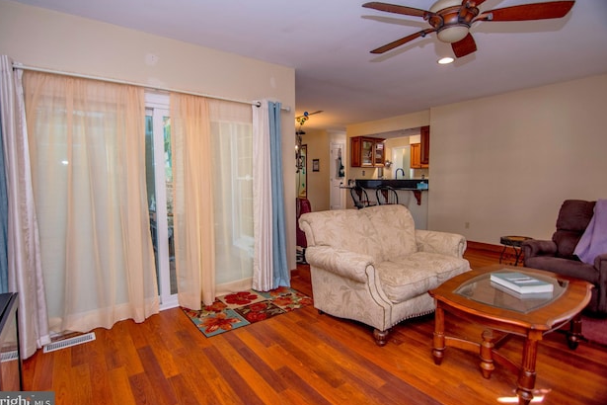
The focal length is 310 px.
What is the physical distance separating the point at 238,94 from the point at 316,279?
6.71 feet

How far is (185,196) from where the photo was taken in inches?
113

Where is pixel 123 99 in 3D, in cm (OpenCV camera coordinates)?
(-148, -85, 259)

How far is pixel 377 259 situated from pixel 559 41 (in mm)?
2680

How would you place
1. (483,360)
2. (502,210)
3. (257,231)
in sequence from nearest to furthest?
1. (483,360)
2. (257,231)
3. (502,210)

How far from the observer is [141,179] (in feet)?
8.77

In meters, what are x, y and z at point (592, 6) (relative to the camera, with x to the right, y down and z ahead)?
(2.15, -1.45, 2.34)

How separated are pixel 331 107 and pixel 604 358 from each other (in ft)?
15.9

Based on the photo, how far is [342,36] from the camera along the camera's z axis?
9.17 feet

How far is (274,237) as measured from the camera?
11.3 ft

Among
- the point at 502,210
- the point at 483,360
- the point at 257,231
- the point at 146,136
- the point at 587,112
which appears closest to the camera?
the point at 483,360

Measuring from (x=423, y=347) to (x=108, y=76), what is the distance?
127 inches

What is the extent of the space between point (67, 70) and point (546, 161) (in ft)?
18.9

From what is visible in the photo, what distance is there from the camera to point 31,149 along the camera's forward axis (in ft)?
7.41

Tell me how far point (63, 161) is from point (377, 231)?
2696mm

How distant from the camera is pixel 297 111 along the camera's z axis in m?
6.24

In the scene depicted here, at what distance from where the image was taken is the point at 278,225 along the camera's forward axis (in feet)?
11.4

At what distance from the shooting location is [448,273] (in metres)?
2.62

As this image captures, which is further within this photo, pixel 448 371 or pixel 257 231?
pixel 257 231

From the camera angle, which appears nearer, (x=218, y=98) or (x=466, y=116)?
(x=218, y=98)

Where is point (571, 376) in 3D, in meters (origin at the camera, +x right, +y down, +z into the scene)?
(1.62, 1.05, 1.90)

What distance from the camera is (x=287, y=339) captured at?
239 centimetres

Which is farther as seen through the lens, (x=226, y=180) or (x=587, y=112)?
(x=587, y=112)
